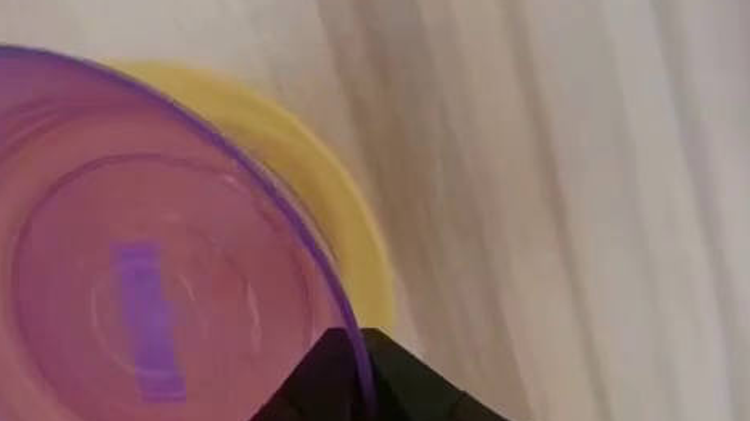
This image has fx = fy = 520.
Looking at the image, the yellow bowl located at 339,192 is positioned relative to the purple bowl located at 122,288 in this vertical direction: up.
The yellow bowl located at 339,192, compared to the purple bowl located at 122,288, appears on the right side in the image.
